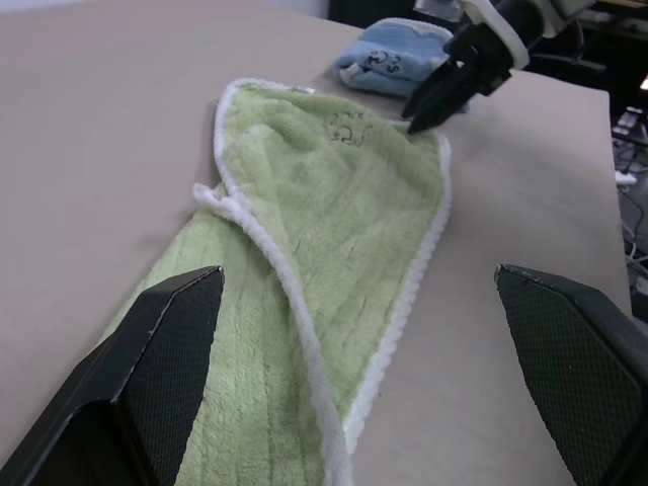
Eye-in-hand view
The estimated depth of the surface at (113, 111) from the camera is 35 cm.
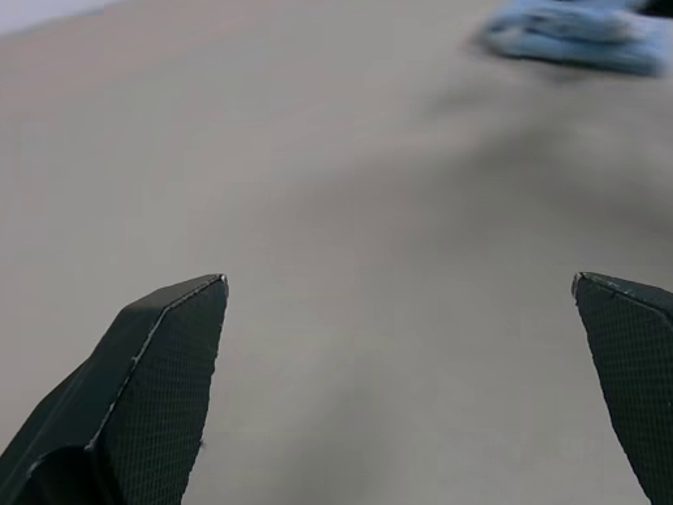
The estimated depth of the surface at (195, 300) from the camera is 9 cm.
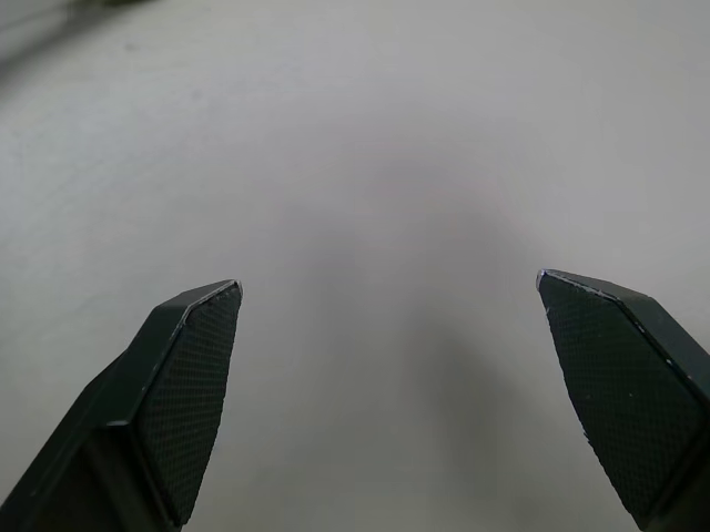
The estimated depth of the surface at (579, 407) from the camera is 8 cm.
